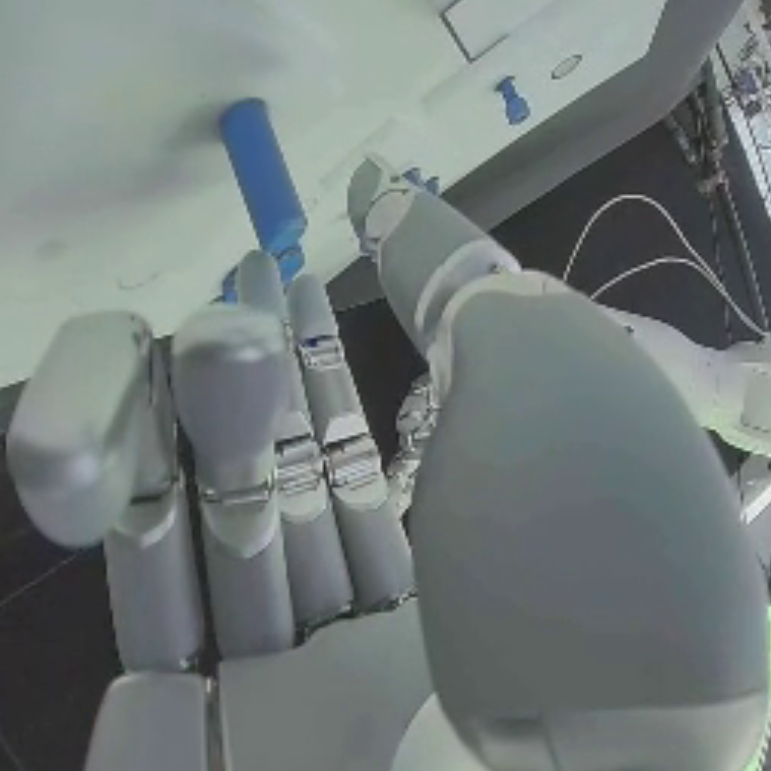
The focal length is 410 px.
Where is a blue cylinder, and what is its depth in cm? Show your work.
Location: (263, 181)
Endpoints: (238, 105), (289, 249)
Span in pixels = √((289 - 238)² + (249 - 105)²) = 153 px
True span ≈ 4.4 cm
Distance = focal length × true span / span in pixels = 410 × 4.4 / 153 = 11.8 cm
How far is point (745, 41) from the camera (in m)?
2.002
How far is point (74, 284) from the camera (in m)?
0.138
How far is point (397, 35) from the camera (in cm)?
13.7
